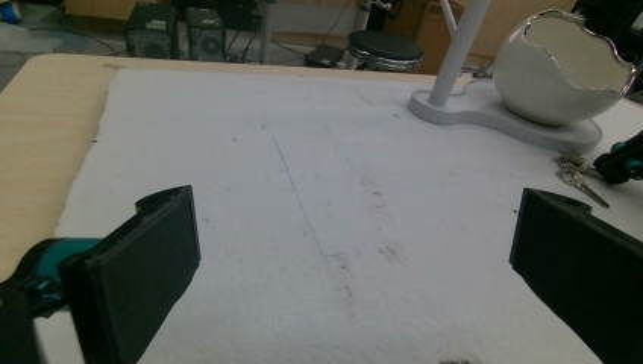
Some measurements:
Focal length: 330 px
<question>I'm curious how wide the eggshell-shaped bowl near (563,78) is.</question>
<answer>roughly 12.6 centimeters</answer>
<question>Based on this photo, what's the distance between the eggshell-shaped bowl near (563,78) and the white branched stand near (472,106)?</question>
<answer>roughly 9.0 centimeters</answer>
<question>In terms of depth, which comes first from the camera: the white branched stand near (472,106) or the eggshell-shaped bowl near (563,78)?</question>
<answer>the eggshell-shaped bowl</answer>
